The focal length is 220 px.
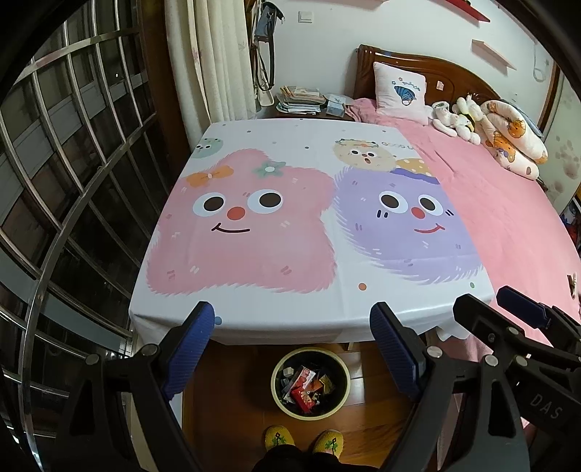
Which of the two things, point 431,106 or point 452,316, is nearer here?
point 452,316

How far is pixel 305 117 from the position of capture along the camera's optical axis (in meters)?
1.102

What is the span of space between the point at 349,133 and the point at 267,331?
0.597 m

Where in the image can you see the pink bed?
(508, 218)

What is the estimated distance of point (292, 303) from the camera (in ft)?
0.995

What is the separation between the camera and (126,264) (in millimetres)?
567

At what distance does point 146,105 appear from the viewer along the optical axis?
0.571m

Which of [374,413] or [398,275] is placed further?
[374,413]

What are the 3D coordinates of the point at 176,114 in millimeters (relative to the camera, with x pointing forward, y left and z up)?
(680, 439, 506)

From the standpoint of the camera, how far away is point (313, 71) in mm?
1151

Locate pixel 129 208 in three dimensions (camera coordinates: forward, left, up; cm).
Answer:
(57.3, 50.9, 11.6)

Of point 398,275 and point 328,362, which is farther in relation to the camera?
point 328,362

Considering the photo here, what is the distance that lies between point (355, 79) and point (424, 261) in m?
1.425

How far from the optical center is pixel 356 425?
0.657 m

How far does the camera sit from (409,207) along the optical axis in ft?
1.373

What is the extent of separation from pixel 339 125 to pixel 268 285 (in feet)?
1.921

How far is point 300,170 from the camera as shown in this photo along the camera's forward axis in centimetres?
48.1

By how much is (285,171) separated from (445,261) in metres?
0.381
